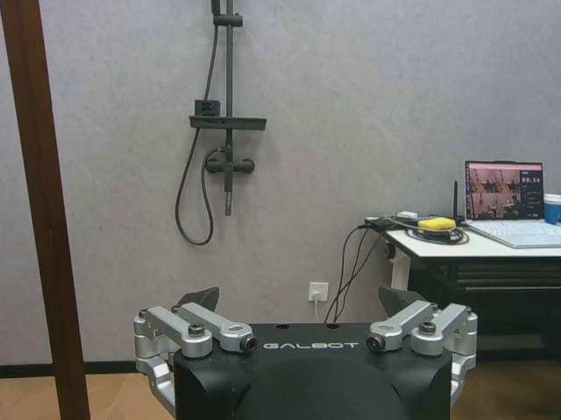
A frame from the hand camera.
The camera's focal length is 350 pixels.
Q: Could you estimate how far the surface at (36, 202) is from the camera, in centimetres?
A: Around 59.4 centimetres
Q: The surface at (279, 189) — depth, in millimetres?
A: Around 1461 millimetres
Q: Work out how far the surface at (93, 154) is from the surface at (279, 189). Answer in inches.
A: Around 29.9 inches
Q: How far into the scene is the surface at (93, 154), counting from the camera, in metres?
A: Around 1.368 metres
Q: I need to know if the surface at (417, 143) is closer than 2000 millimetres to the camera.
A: Yes
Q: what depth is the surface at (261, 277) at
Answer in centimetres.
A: Around 153.8 centimetres
